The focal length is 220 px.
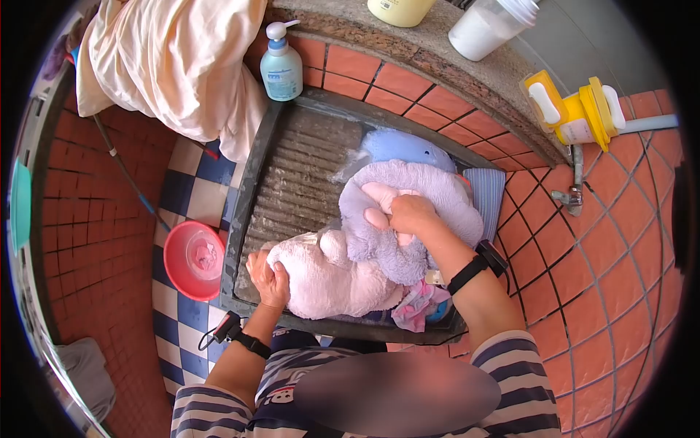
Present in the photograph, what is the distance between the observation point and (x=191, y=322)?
42.22 inches

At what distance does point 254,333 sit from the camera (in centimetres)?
34.8

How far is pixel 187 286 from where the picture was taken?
1003 mm

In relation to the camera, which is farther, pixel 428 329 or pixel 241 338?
pixel 428 329

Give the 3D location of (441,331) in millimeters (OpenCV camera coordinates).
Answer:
(281, 339, 569)

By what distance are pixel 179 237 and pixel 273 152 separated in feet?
2.865

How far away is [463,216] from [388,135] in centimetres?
24.9

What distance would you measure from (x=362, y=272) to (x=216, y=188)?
1.111m

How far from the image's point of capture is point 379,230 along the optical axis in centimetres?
41.6

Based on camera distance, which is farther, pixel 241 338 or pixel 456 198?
pixel 456 198

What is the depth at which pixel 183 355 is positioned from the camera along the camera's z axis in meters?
1.027

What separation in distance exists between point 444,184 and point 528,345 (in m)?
0.343

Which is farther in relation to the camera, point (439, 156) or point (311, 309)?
point (439, 156)

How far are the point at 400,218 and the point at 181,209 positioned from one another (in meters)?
1.208

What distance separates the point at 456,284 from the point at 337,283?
21.6 cm

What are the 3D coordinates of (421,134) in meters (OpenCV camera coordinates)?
(0.185, -0.211, 0.514)

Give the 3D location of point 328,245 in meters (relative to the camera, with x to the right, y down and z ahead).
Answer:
(-0.034, 0.048, 0.395)

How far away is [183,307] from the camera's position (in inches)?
41.32

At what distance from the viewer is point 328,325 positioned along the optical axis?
1.609 ft

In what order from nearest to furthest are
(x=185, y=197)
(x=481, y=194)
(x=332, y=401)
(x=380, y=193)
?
(x=332, y=401) → (x=380, y=193) → (x=481, y=194) → (x=185, y=197)

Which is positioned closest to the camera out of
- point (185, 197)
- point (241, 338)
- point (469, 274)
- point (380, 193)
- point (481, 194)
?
point (469, 274)

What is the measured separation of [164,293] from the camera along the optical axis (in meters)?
1.002

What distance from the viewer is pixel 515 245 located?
48.8 cm
